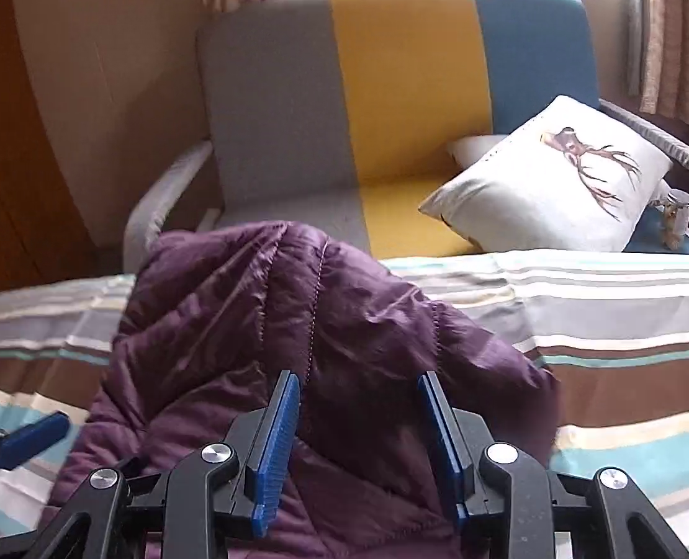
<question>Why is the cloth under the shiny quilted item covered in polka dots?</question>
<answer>The cloth doesn't have polka dots; it is striped.</answer>
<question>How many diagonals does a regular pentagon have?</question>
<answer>A regular pentagon has five diagonals.</answer>
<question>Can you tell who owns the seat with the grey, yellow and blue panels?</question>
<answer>No, I can't tell from the photo who owns that seat.</answer>
<question>Check which of point (225, 10) and point (586, 165) is farther from the camera.</question>
<answer>Point (225, 10).</answer>
<question>Work out how far the white deer-print pillow at pixel (549, 176) is from the camera's viewpoint.</question>
<answer>57.4 centimetres.</answer>
<question>Pick the farther one: point (116, 263) or the jacket at pixel (232, 345).</question>
<answer>Point (116, 263).</answer>
<question>What's the distance from my viewpoint to point (578, 254)?</question>
<answer>32.9 centimetres.</answer>
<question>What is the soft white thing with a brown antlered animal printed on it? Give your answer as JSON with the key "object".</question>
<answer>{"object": "pillow"}</answer>
